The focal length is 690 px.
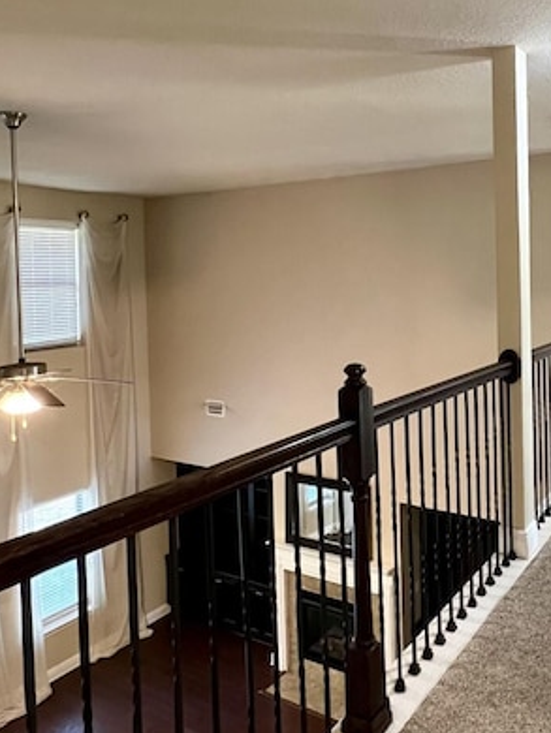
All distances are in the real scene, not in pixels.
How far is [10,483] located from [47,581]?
4.00 feet

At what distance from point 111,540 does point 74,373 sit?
21.9 feet

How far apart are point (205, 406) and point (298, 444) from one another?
6.58 m

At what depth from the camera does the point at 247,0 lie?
8.10 feet

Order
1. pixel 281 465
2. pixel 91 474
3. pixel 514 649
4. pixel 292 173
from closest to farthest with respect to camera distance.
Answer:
pixel 281 465 → pixel 514 649 → pixel 292 173 → pixel 91 474

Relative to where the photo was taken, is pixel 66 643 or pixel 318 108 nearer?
pixel 318 108

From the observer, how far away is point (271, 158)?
5889mm

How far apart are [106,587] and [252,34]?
669 centimetres

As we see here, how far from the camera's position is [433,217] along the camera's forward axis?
6322mm

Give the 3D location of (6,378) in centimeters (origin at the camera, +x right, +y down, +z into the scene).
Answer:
(-149, 3, 428)

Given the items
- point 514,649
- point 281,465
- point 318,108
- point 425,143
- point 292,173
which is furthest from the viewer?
point 292,173

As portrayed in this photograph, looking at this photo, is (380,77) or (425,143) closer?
(380,77)

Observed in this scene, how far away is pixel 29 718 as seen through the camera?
1451 mm

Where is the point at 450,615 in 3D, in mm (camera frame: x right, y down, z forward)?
(720, 977, 2828)

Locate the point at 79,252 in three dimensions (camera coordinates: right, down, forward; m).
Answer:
(-2.05, -1.29, 7.81)

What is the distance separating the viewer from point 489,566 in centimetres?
314

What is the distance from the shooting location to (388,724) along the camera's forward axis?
2.18 meters

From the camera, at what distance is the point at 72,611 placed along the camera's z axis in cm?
798

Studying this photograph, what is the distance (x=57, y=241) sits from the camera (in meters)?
7.72

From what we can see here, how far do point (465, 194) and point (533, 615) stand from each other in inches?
170

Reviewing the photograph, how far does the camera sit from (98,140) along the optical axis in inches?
201

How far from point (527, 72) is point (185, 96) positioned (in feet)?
6.16
